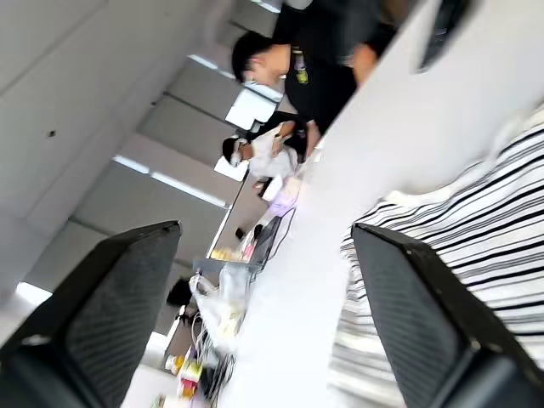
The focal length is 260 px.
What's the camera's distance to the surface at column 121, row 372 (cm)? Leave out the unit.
6.3

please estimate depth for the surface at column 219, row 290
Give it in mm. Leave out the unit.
903

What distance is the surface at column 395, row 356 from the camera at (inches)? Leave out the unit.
2.9

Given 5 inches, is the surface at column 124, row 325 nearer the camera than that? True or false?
True

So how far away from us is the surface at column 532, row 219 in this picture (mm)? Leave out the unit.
160

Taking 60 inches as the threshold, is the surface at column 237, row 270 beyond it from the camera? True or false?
False

